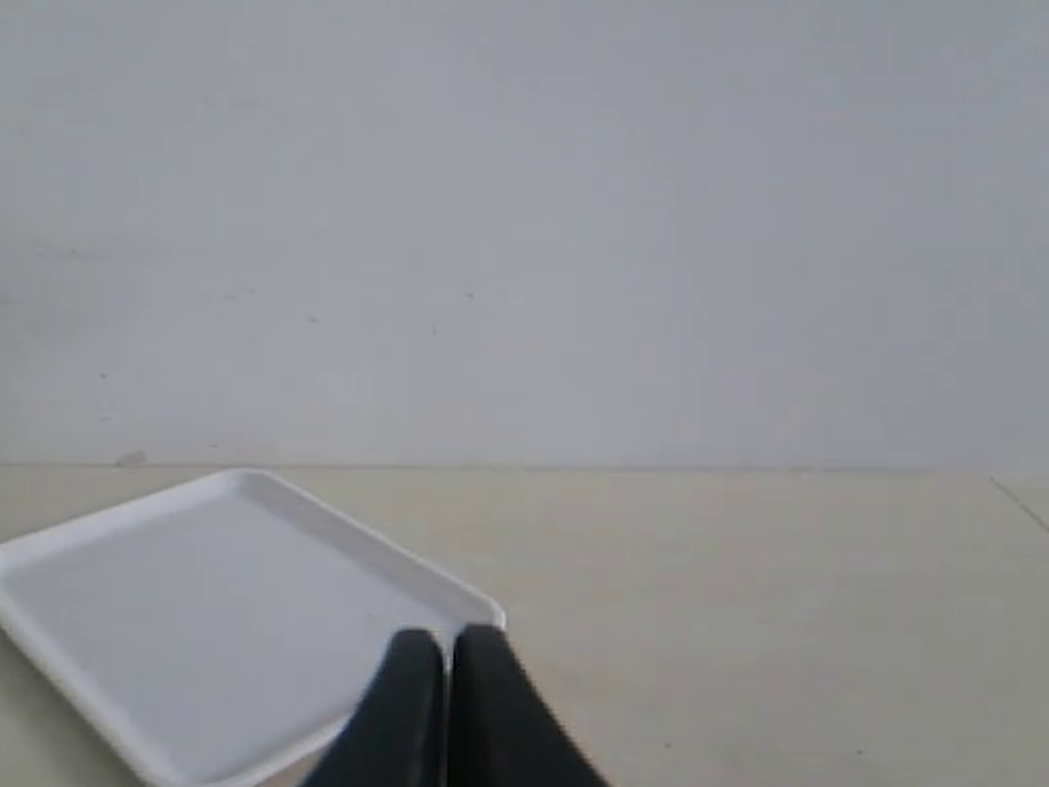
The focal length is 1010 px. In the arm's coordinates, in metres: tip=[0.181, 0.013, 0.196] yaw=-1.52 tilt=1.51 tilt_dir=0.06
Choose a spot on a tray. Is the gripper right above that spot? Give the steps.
Tray: pixel (213, 627)
Where the gripper would land: below the image
Gap right in the image ≈ -0.128 m
Gap up in the image ≈ 0.343 m
Image right, in the arm's axes = (cos(yaw), sin(yaw)) = (cos(-1.52), sin(-1.52)) = (0.051, -0.999)
Image up, in the arm's axes = (-sin(yaw), cos(yaw)) = (0.999, 0.051)
Move = gap right × image right + gap up × image up = -0.128 × (0.051, -0.999) + 0.343 × (0.999, 0.051) = (0.336, 0.145) m
Goal = tip + move = (0.181, 0.013) + (0.336, 0.145) = (0.517, 0.158) m
Distance to move = √(0.336² + 0.145²) = 0.366 m
Lined up (within 0.02 m)? 0.366 ≥ 0.02, so no
